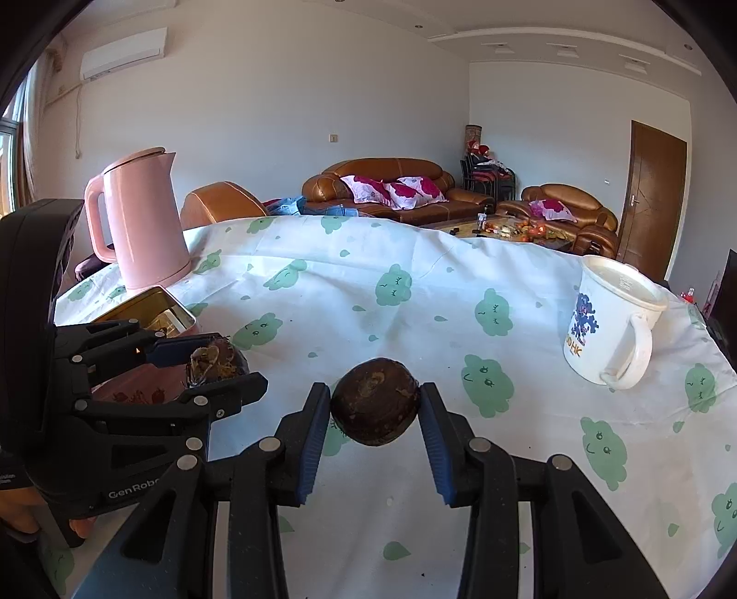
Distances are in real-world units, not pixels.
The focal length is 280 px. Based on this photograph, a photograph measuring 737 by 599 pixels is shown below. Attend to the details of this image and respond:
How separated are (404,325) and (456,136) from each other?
175.79 inches

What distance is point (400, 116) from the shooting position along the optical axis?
111.93 inches

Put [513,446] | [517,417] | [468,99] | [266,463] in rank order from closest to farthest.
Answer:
[266,463] < [513,446] < [517,417] < [468,99]

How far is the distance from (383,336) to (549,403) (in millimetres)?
160

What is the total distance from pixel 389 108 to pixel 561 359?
3539mm

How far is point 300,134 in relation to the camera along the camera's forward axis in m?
2.272

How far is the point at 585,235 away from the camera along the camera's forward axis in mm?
2256

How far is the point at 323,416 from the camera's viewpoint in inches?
4.10

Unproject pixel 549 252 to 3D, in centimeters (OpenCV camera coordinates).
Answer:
(22.8, -8.3, 30.7)

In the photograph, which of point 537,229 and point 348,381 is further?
point 537,229

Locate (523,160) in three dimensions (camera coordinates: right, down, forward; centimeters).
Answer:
(220.1, -228.7, 321.8)

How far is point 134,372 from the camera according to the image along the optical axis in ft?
0.504

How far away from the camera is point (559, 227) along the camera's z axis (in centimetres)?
232.0

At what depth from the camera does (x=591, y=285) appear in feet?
0.603

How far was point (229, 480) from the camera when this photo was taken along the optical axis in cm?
6.4

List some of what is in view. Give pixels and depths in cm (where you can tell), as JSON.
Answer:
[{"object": "pink kettle", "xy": [140, 221], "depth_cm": 30.9}, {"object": "brown door", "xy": [653, 189]}, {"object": "white mug", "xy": [610, 323], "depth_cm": 17.0}]

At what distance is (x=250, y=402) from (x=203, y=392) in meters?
0.032

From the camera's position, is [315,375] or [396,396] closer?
[396,396]
